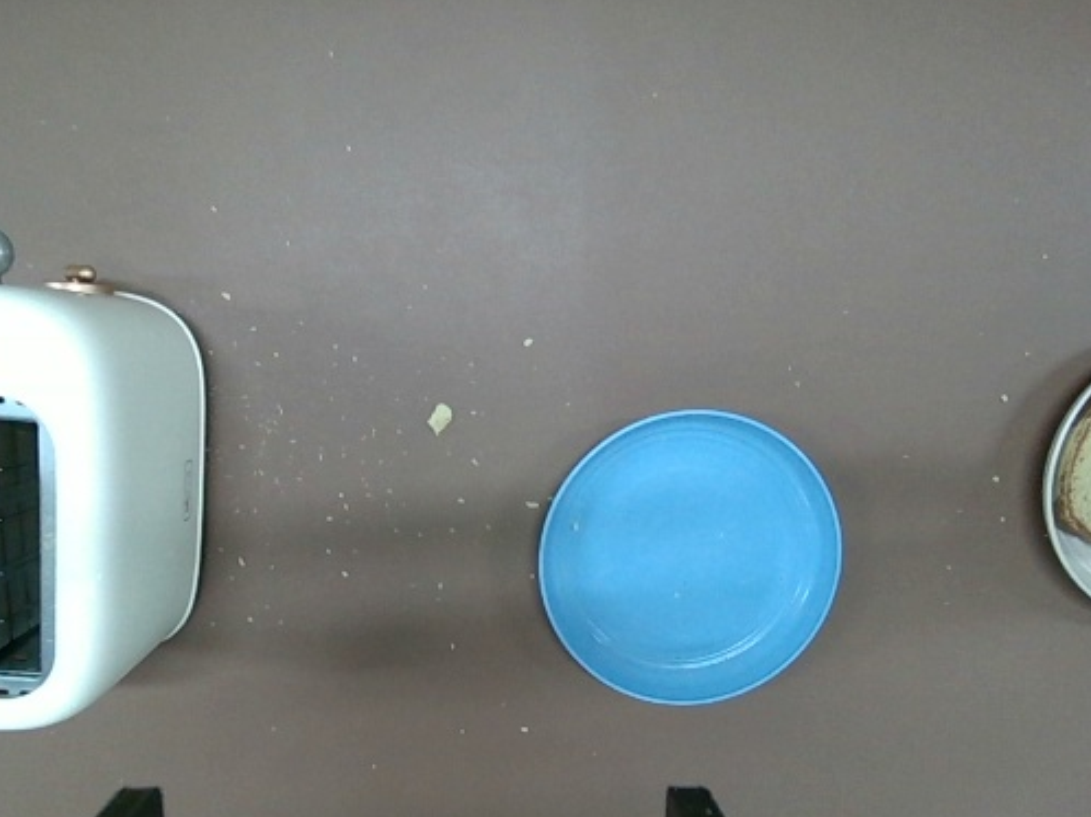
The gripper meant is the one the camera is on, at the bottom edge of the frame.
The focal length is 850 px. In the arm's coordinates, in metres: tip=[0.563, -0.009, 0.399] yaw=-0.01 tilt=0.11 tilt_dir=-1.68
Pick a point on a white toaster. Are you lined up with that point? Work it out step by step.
White toaster: pixel (93, 500)
Where the gripper would land: (462, 460)
Offset right in the image ≈ -0.174 m
Offset up in the image ≈ 0.010 m, ignoring height (the point only appears below the landing spot because of the viewpoint)
Image right, in the arm's axes = (cos(yaw), sin(yaw)) = (cos(-0.01), sin(-0.01)) = (1.000, -0.010)
Image up, in the arm's axes = (-sin(yaw), cos(yaw)) = (0.010, 1.000)
Move = offset right * image right + offset up * image up = -0.174 * (1.000, -0.010) + 0.010 * (0.010, 1.000) = (-0.174, 0.012) m
Target = tip + move = (0.563, -0.009) + (-0.174, 0.012) = (0.389, 0.003) m
Distance to move = sqrt((-0.174)^2 + 0.012^2) = 0.174 m
Lined up (within 0.02 m)? 0.174 >= 0.02, so no
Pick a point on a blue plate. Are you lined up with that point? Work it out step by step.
Blue plate: pixel (691, 557)
Where the gripper would land: (462, 460)
Offset right in the image ≈ 0.153 m
Offset up in the image ≈ -0.068 m
Image right, in the arm's axes = (cos(yaw), sin(yaw)) = (cos(-0.01), sin(-0.01)) = (1.000, -0.010)
Image up, in the arm's axes = (-sin(yaw), cos(yaw)) = (0.010, 1.000)
Move = offset right * image right + offset up * image up = 0.153 * (1.000, -0.010) + (-0.068) * (0.010, 1.000) = (0.152, -0.070) m
Target = tip + move = (0.563, -0.009) + (0.152, -0.070) = (0.715, -0.079) m
Distance to move = sqrt(0.152^2 + (-0.070)^2) = 0.167 m
Lined up (within 0.02 m)? 0.167 >= 0.02, so no
